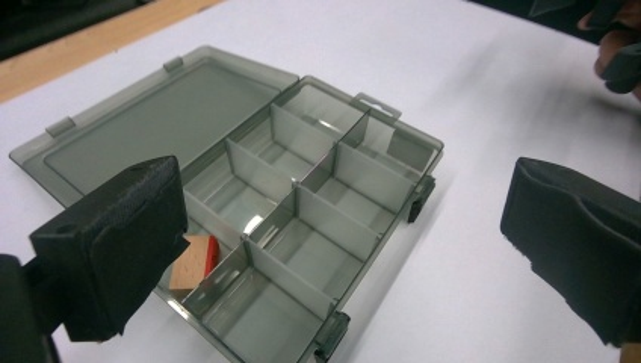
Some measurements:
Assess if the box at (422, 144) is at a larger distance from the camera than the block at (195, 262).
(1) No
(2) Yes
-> 2
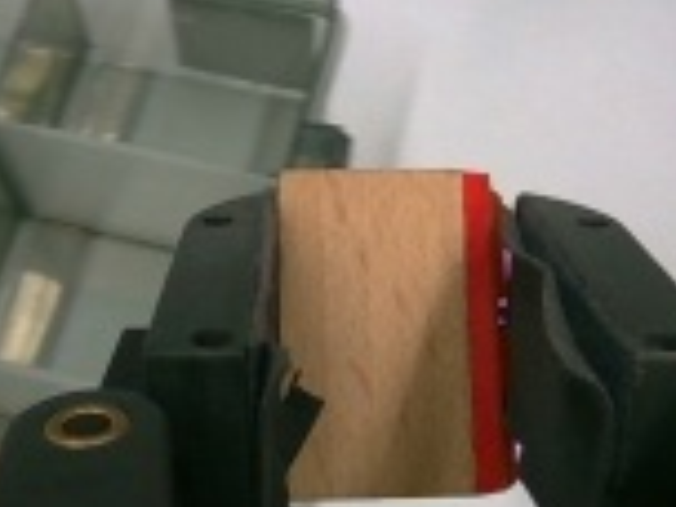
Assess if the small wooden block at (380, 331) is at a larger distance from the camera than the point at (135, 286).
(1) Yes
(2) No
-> 2
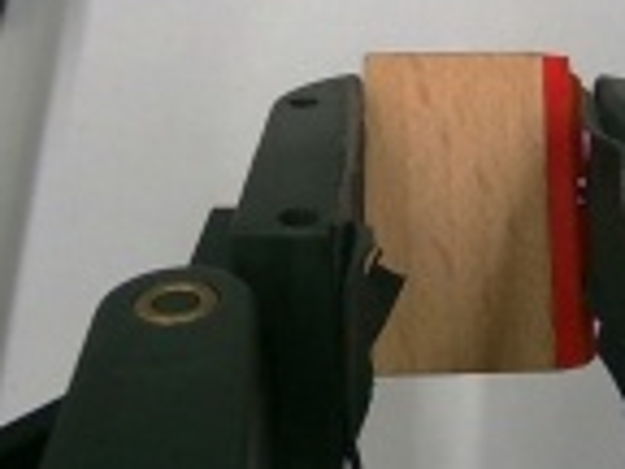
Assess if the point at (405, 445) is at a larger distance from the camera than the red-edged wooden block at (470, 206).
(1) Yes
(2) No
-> 1
